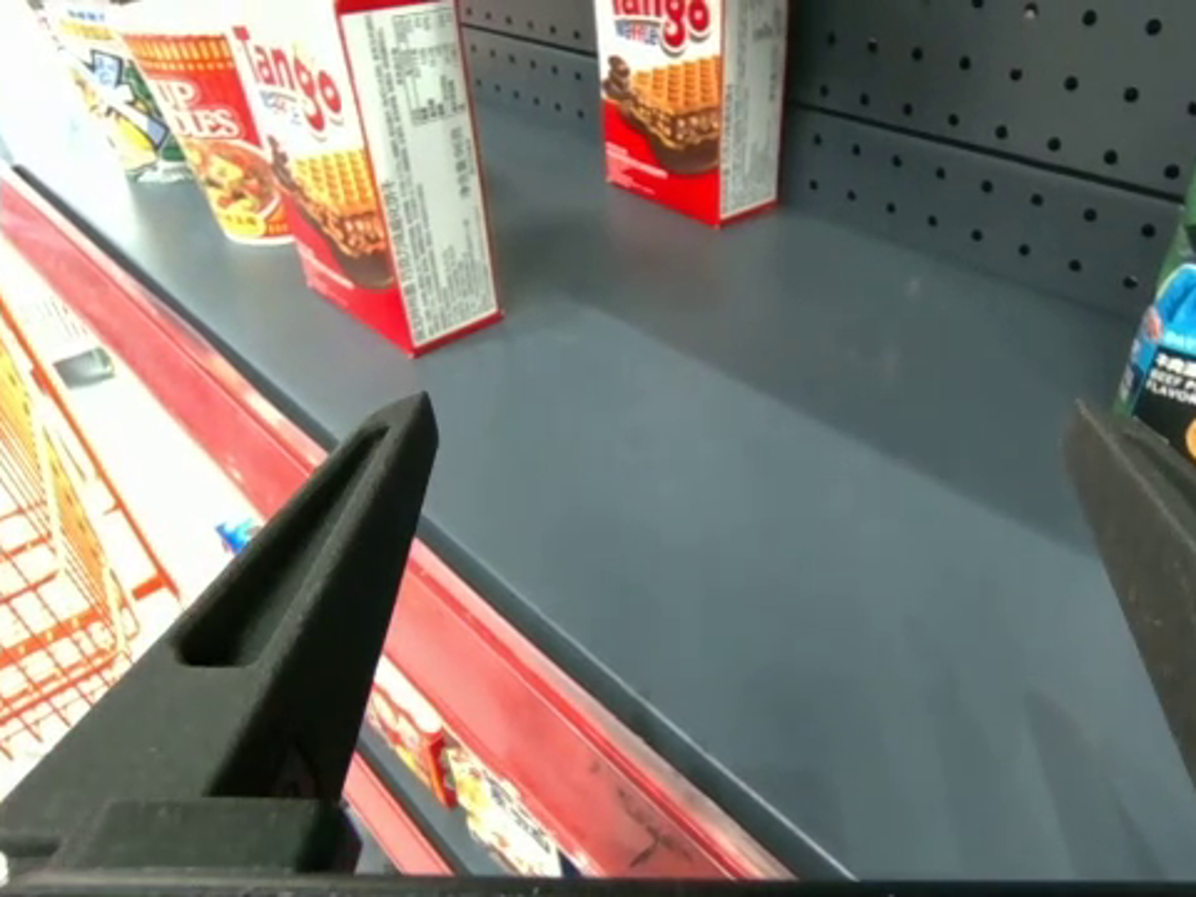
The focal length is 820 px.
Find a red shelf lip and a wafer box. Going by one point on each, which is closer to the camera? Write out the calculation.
Red shelf lip: pixel (636, 823), depth ~ 17.3 cm
Wafer box: pixel (691, 51), depth ~ 32.8 cm
Compare the depths: 17.3 < 32.8
Answer: red shelf lip
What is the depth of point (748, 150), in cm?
35.6
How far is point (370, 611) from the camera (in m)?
0.096
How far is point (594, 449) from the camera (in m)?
0.242
